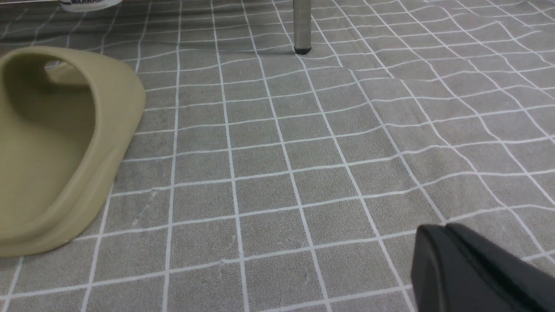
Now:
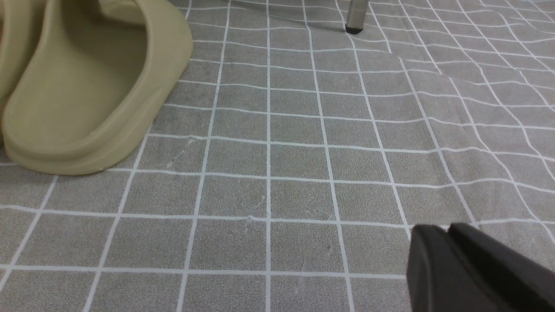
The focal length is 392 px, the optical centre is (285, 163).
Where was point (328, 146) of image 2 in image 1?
[292, 171]
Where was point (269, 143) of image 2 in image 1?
[234, 179]
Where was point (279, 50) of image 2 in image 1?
[233, 84]
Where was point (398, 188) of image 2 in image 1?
[366, 200]
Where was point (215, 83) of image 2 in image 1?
[172, 129]
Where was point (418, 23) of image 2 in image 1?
[365, 31]
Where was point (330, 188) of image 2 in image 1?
[300, 214]
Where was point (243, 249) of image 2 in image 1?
[220, 295]
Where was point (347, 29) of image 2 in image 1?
[296, 51]
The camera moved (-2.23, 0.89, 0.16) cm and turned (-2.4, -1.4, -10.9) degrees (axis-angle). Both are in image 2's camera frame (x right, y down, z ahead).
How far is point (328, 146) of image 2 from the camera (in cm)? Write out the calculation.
In image 1: (292, 171)
Lens distortion: small
With the camera's turn undone = (292, 171) rotated by (2.4, 1.4, 10.9) degrees = (301, 157)
Disparity in x = 301 - 328 = -27 px
Pixels from centre = 301 - 285 = 16 px
Depth = (focal length * move right - pixels from centre * move ahead) / disparity = (392 * (-2.23) - 16 * 0.16) / (-27) = (-874.16 - 2.56) / (-27) = -876.72 / (-27) = 32.5 cm
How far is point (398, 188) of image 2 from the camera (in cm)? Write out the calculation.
In image 1: (366, 200)
Lens distortion: small
With the camera's turn undone = (366, 200) rotated by (2.4, 1.4, 10.9) degrees = (369, 199)
Disparity in x = 369 - 398 = -29 px
Pixels from centre = 369 - 285 = 84 px
Depth = (focal length * move right - pixels from centre * move ahead) / disparity = (392 * (-2.23) - 84 * 0.16) / (-29) = (-874.16 - 13.44) / (-29) = -887.6 / (-29) = 30.6 cm
